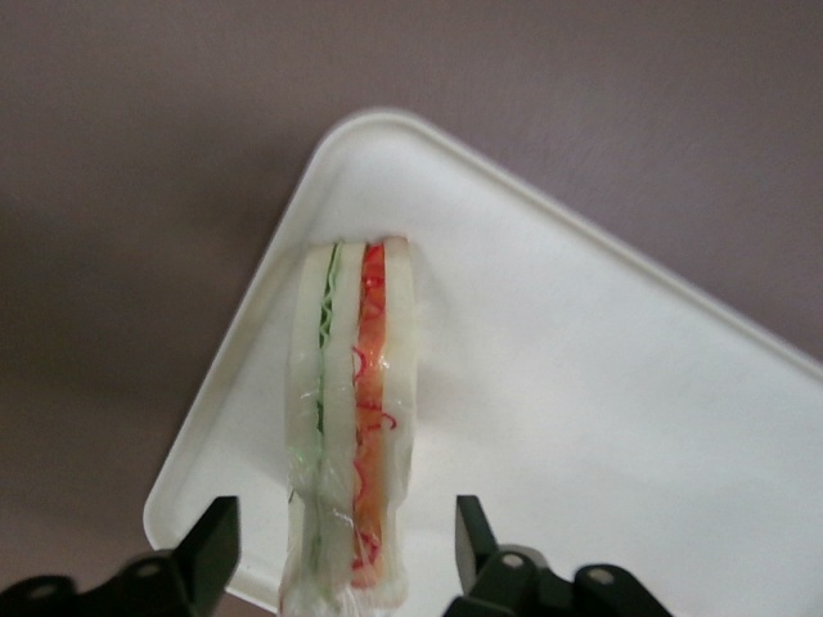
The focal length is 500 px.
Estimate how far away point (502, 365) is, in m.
0.25
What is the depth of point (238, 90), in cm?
21.8
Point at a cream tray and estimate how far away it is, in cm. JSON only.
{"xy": [579, 386], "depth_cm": 24.9}
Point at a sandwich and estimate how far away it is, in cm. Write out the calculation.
Location: (355, 413)
Edges: (287, 424), (415, 429)
Size in pixels = √((415 − 287)² + (429 − 424)²) = 128 px
Actual size ≈ 4.8 cm
Depth = focal length × actual size / size in pixels = 500 × 4.8 / 128 = 18.8 cm
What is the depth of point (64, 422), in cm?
26.2
